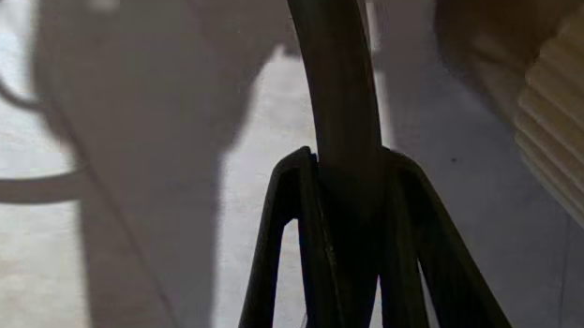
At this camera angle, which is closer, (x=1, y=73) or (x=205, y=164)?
(x=1, y=73)

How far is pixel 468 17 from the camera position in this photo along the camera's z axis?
0.30 metres

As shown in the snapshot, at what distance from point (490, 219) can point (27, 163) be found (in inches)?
12.93

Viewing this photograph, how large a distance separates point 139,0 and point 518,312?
16.76 inches

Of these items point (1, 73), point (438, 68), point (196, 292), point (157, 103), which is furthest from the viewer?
point (196, 292)

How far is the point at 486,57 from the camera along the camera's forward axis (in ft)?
0.94

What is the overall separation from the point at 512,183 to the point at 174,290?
0.26 metres

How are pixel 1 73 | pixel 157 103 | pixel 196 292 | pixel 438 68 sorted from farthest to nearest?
pixel 196 292 → pixel 438 68 → pixel 157 103 → pixel 1 73

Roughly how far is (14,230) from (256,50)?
7.18 inches

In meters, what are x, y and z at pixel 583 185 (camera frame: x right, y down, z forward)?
(0.109, 0.008, 0.223)

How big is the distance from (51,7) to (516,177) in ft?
1.08

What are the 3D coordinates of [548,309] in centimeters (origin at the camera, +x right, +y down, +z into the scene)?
(23.9, 13.6, 54.7)

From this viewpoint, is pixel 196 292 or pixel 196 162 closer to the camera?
pixel 196 162

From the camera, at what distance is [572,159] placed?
22.6 centimetres

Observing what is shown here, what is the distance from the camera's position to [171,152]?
14.21 inches

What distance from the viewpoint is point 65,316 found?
411 mm

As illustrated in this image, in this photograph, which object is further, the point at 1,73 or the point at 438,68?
the point at 438,68

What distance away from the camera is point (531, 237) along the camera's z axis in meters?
0.48

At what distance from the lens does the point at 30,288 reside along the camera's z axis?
391mm

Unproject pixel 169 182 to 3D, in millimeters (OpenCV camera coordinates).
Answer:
(-75, 12, 372)

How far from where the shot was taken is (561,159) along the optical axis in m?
0.23

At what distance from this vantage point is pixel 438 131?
1.316ft

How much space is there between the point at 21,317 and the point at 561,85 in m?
0.36
